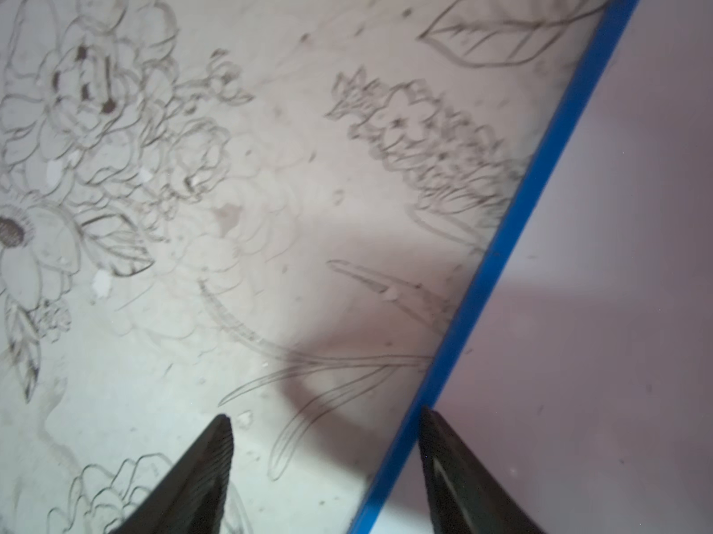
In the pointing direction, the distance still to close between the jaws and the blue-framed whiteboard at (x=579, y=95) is 4 cm.
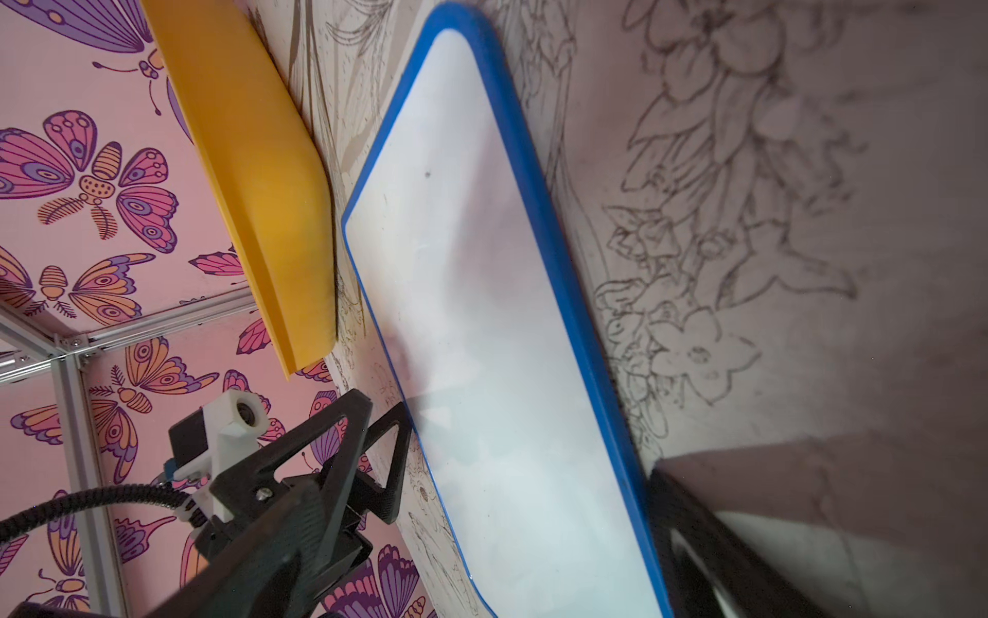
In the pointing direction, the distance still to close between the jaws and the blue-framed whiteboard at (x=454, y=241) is 7 cm.
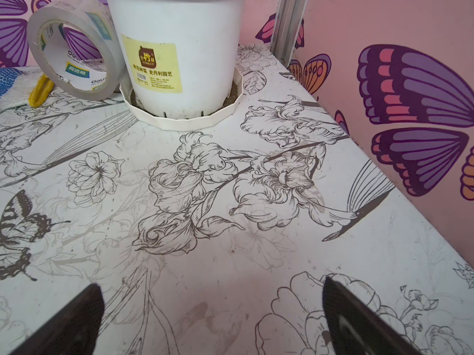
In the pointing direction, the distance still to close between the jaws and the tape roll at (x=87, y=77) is 27 cm.
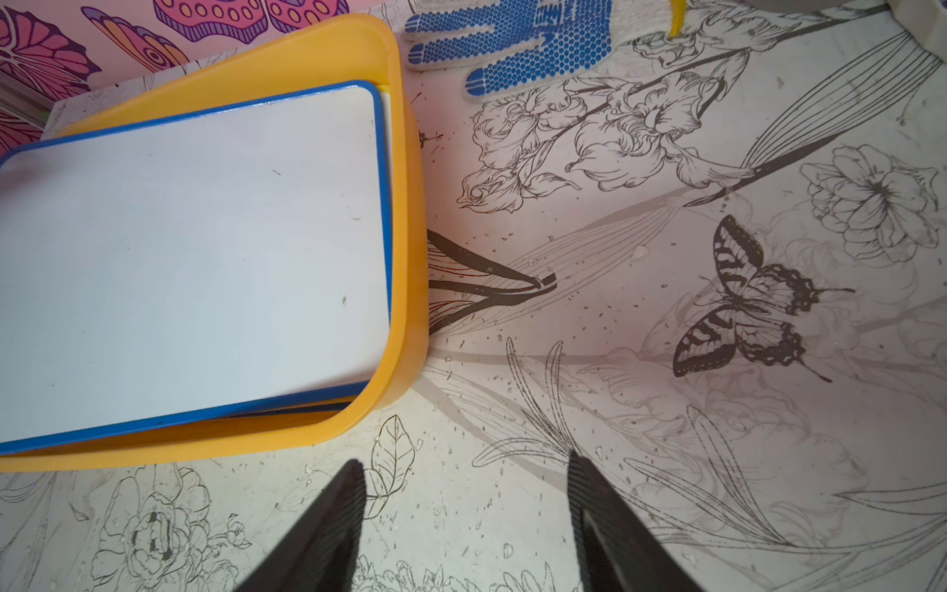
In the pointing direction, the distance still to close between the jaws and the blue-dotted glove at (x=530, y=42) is 24 cm.
